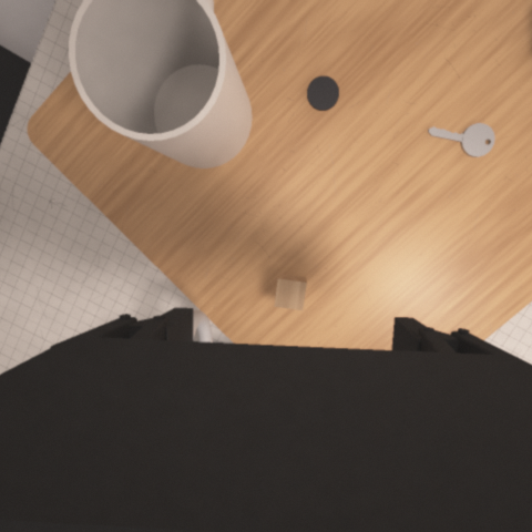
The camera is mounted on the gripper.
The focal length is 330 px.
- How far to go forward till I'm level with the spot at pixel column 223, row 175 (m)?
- 0.083 meters.
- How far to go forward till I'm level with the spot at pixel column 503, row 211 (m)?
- 0.083 meters.
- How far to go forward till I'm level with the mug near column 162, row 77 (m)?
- 0.073 meters.
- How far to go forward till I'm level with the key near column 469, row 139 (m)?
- 0.080 meters.
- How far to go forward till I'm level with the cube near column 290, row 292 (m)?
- 0.063 meters.
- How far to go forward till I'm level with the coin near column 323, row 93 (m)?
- 0.081 meters.
